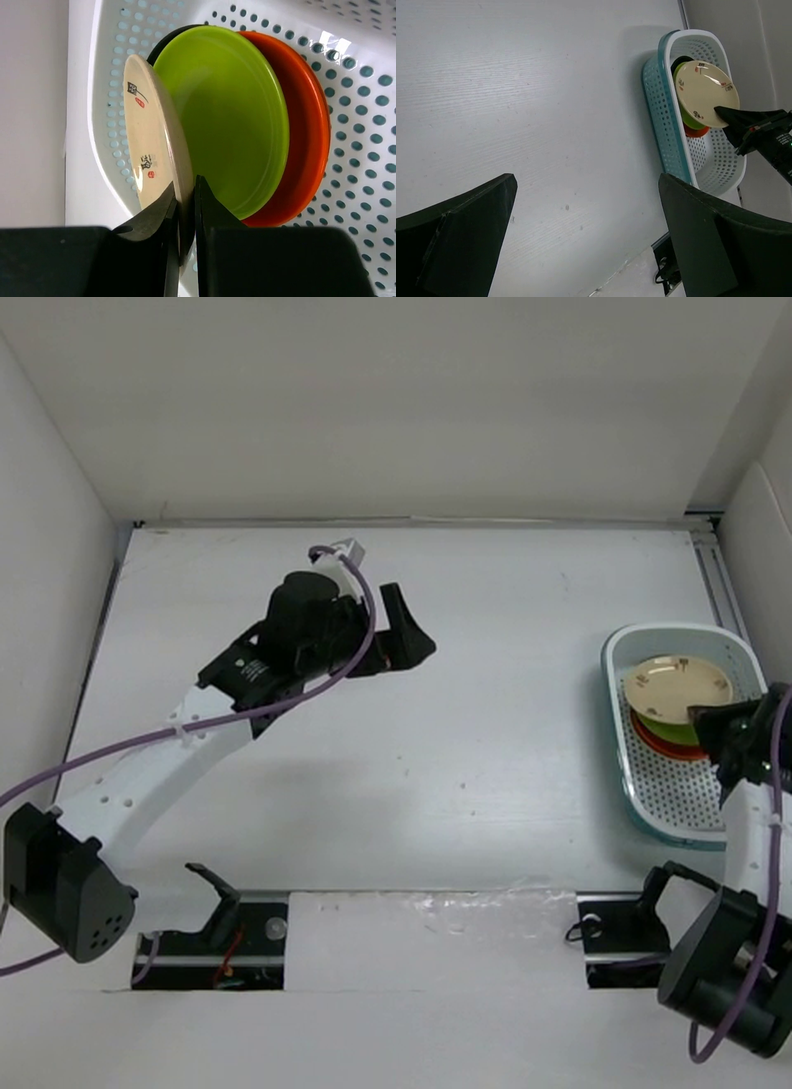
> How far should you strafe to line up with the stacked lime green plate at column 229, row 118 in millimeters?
Right by 27mm.
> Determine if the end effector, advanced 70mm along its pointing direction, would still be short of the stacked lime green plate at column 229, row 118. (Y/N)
N.
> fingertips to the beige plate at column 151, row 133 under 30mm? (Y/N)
N.
